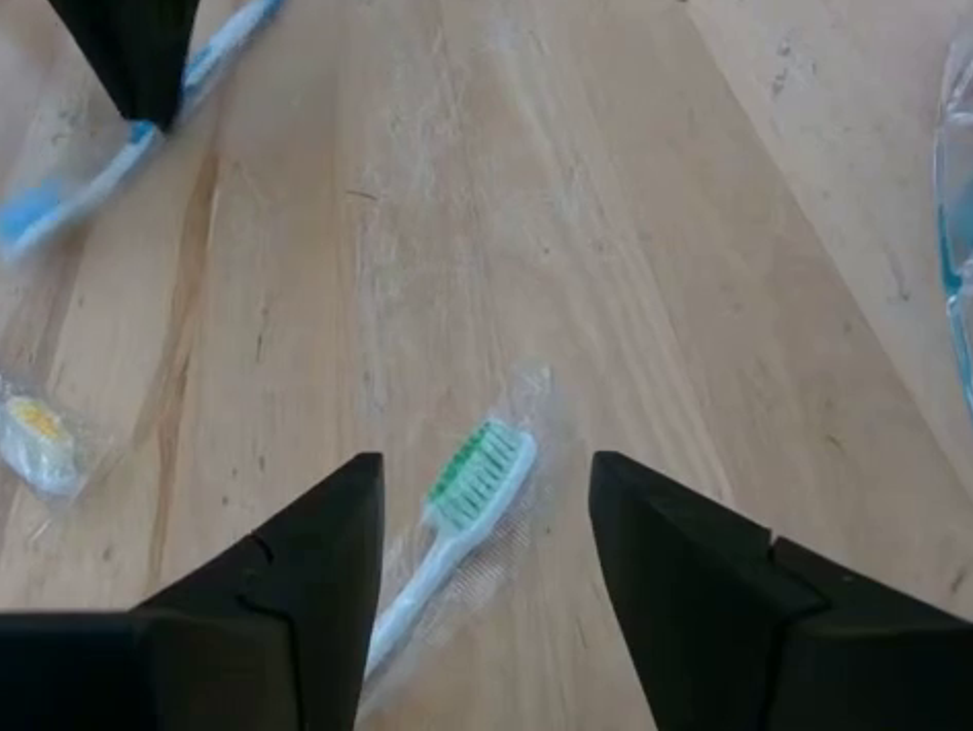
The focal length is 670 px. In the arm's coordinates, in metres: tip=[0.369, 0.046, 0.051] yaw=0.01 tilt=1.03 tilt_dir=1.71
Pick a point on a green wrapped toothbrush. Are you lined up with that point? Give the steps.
Green wrapped toothbrush: pixel (461, 505)
Spot straight below the gripper: (515, 585)
Error right in the image ≈ -0.010 m
Error up in the image ≈ 0.016 m
Image right, in the arm's axes = (cos(yaw), sin(yaw)) = (cos(0.01), sin(0.01)) = (1.000, 0.010)
Image up, in the arm's axes = (-sin(yaw), cos(yaw)) = (-0.010, 1.000)
Move = error right * image right + error up * image up = -0.010 * (1.000, 0.010) + 0.016 * (-0.010, 1.000) = (-0.010, 0.016) m
New position = tip + move = (0.369, 0.046) + (-0.010, 0.016) = (0.359, 0.062) m
Length of the move = sqrt((-0.010)^2 + 0.016^2) = 0.019 m
Lined up (within 0.02 m)? 0.019 < 0.02, so yes
